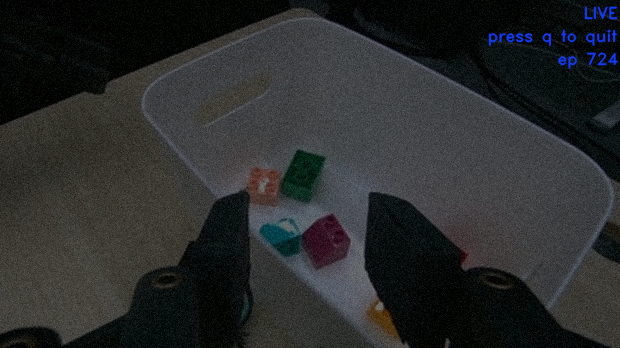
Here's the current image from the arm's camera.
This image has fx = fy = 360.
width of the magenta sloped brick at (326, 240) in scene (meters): 0.04
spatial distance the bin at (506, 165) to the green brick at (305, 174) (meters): 0.17
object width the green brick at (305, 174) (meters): 0.03
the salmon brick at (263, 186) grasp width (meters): 0.03
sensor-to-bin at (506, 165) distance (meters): 0.25
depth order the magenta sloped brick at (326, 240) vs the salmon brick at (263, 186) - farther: salmon brick
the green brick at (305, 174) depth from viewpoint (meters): 0.35
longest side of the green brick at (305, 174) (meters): 0.05
